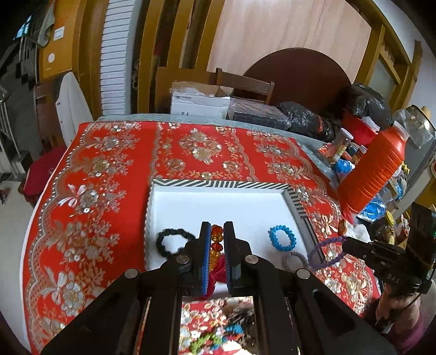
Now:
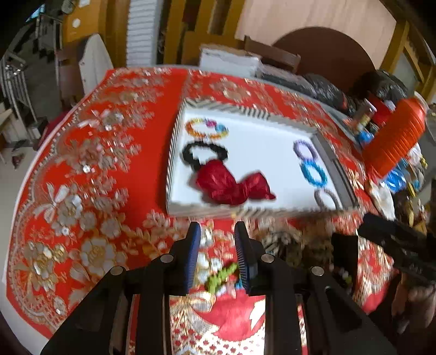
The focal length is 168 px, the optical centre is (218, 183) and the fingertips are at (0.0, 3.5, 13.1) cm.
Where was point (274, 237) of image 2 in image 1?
[240, 310]
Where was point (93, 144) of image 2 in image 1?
[77, 230]
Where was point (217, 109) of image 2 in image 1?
[186, 185]
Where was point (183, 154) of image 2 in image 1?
[156, 245]
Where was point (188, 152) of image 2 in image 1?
[160, 243]
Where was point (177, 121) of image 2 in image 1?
[148, 206]
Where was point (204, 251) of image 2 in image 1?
[185, 326]
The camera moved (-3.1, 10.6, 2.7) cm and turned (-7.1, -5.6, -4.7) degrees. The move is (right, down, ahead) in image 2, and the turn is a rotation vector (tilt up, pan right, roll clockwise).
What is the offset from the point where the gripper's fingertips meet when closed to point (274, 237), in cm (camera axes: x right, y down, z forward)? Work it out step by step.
Match in image 1: (240, 310)
Lens distortion: too large to triangulate
Depth by eye ~ 18.5 cm
Right of the camera ~ 6.7 cm
Down from the camera ~ 6.4 cm
Offset = (right, down, depth) - fingertips = (6.7, 6.4, 18.5) - (0.0, 3.5, 13.1) = (6.7, 2.9, 5.4) cm
Would closing now pinch that exact spot? no
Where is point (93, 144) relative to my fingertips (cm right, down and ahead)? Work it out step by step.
Match in image 1: (77, 230)
Lens distortion: too large to triangulate
Depth by eye ~ 23.3 cm
Right of the camera ~ -22.2 cm
Down from the camera ~ -7.0 cm
Offset = (right, down, depth) - fingertips = (-22.2, -7.0, 23.3) - (0.0, 3.5, 13.1) = (-22.2, -10.5, 10.2) cm
Would closing now pinch that exact spot? no
